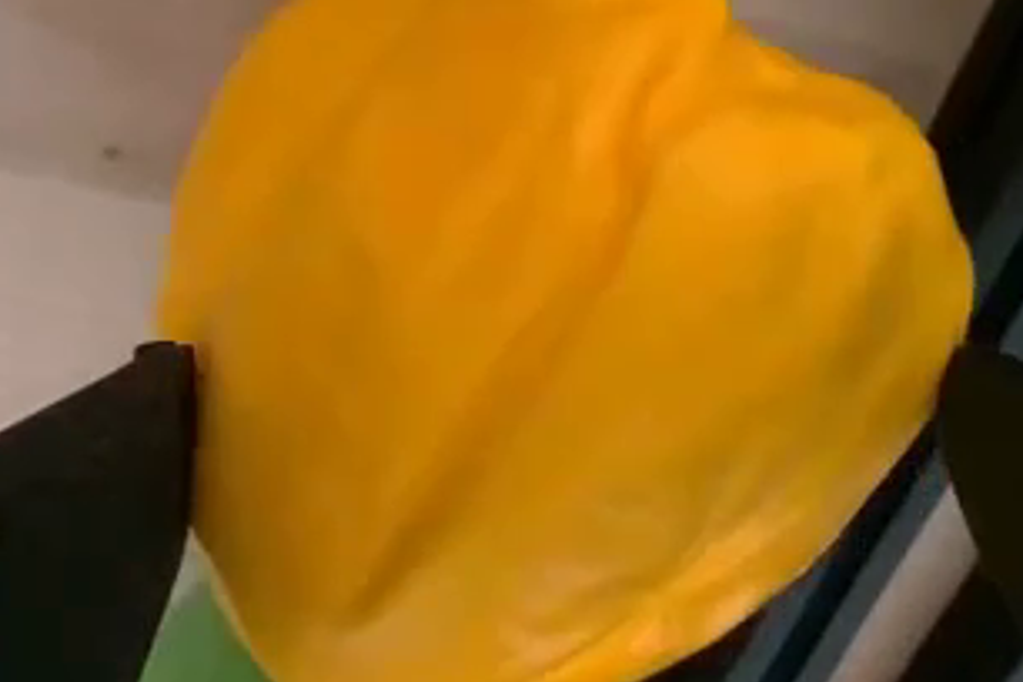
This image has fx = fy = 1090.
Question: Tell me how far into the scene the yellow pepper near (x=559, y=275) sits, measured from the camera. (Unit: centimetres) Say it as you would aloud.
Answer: Nine centimetres.

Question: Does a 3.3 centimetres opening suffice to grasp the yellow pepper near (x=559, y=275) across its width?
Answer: No.

